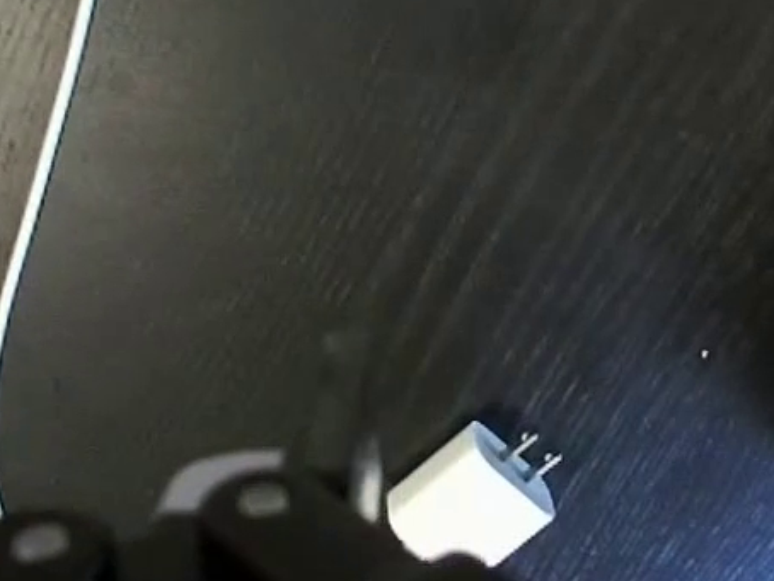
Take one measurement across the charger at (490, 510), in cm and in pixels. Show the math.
True size ~ 4.6 cm
Opposite edges: (438, 448), (520, 546)
Size in pixels = sqrt((520 - 438)**2 + (546 - 448)**2) = 128 px
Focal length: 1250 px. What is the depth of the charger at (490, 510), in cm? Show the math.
Distance = focal length * true size / size in pixels = 1250 * 4.6 / 128 = 44.9 cm
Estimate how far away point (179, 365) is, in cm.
42.8
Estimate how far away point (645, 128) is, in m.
0.414
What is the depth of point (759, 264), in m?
0.441
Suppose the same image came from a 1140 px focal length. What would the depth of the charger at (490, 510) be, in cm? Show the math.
Distance = focal length * true size / size in pixels = 1140 * 4.6 / 128 = 41.0 cm
